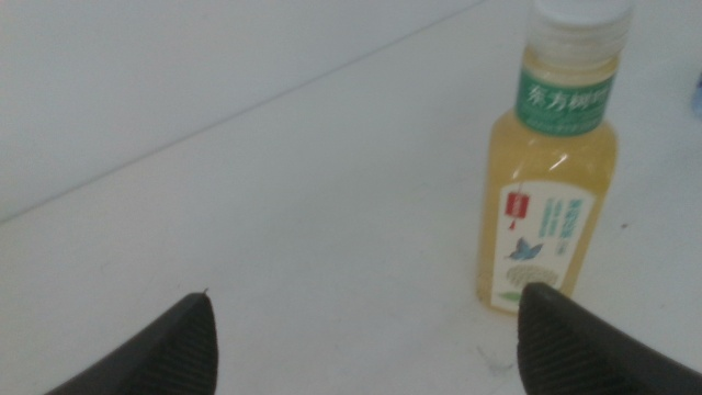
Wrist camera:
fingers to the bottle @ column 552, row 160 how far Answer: The fingertips are 0.162 m from the bottle @ column 552, row 160.
